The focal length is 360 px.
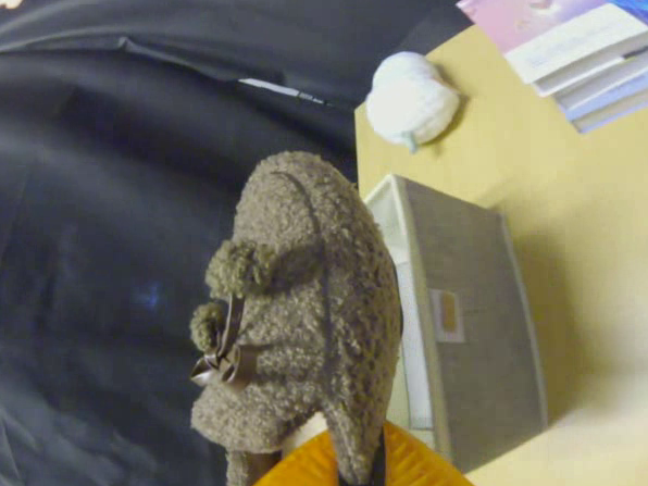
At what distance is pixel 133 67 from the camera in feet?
1.950

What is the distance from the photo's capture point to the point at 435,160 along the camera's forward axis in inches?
18.67

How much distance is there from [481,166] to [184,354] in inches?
22.72

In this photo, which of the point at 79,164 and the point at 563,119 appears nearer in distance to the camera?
the point at 563,119

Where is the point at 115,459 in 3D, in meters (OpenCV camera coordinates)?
(-0.412, 0.431, 0.459)

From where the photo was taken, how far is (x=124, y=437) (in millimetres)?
481

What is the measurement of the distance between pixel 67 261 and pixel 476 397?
62.8cm

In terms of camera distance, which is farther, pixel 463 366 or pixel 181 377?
pixel 181 377

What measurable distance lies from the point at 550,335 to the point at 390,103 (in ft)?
1.202

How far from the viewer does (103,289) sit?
522 mm

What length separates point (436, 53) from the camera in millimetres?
525

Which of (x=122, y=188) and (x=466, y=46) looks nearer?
(x=466, y=46)

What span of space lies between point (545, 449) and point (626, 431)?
88 millimetres

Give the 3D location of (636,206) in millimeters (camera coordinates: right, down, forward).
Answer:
(275, -53, 229)

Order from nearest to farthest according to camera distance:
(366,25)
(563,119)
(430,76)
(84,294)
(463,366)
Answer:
(463,366) < (563,119) < (430,76) < (84,294) < (366,25)

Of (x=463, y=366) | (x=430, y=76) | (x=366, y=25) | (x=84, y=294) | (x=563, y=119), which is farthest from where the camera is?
(x=366, y=25)

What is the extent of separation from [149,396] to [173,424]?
0.252 feet

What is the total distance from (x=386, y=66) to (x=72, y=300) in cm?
64.2

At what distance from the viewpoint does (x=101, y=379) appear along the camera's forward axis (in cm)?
48.4

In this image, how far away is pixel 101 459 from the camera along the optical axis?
443 millimetres

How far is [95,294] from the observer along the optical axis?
51.2 centimetres

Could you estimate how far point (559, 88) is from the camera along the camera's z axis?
24.0cm

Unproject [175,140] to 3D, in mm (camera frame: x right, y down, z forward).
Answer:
(-297, -240, 644)
